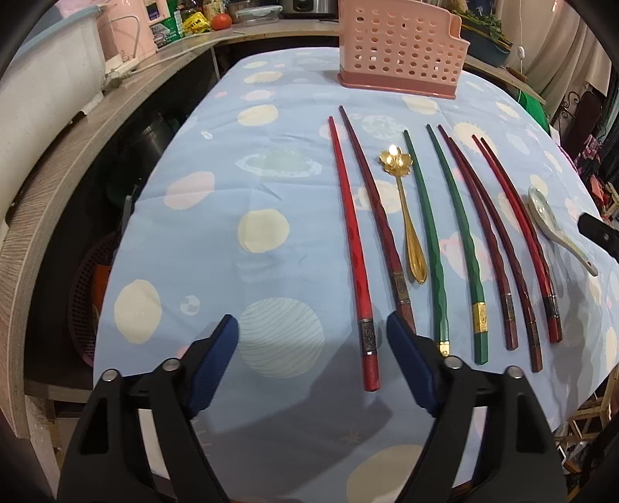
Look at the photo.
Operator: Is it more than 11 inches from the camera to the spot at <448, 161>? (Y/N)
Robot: N
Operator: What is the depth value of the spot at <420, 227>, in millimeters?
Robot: 155 millimeters
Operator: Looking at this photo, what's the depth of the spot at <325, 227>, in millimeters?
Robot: 156 millimeters
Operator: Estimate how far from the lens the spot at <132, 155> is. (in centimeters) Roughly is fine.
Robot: 36 centimeters
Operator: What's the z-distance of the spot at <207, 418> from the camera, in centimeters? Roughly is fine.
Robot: 10 centimeters
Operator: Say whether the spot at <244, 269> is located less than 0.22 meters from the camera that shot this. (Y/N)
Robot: Y
